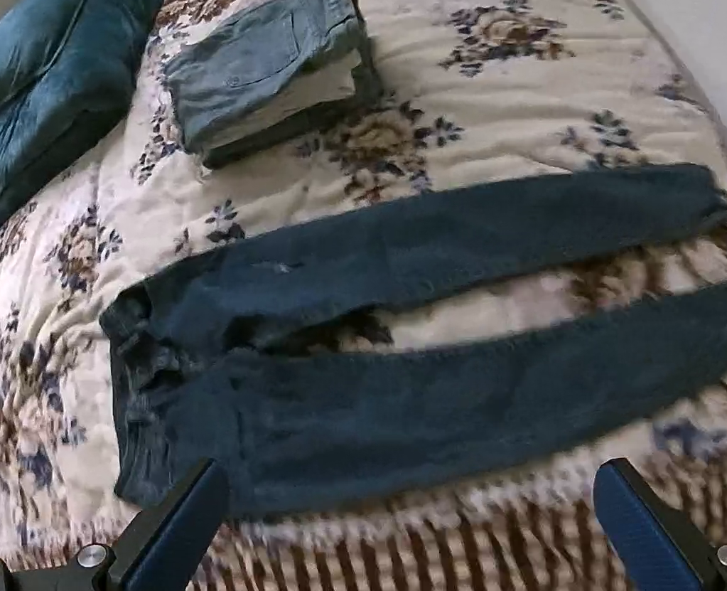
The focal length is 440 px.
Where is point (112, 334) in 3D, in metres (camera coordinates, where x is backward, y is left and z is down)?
(-0.581, 0.378, 0.050)

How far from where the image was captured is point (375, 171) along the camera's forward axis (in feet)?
1.885

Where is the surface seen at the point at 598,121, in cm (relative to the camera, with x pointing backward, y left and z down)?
(-52.7, -32.5, -25.7)

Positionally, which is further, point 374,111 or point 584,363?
point 374,111

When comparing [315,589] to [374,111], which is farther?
[374,111]

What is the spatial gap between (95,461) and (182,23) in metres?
0.925

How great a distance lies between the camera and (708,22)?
0.441 meters

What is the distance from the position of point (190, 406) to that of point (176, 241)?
25.2cm

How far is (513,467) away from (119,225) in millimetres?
708

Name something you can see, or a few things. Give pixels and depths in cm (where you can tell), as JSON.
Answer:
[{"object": "floral blanket", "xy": [514, 66], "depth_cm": 58.5}, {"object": "folded teal blanket", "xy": [38, 73]}]

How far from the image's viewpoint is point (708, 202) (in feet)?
1.469

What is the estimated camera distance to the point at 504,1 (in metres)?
0.633

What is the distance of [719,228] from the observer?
44.0 cm

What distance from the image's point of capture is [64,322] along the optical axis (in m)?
0.640

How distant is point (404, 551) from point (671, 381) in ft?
1.190

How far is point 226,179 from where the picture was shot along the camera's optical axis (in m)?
0.641

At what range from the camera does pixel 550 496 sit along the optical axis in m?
0.404
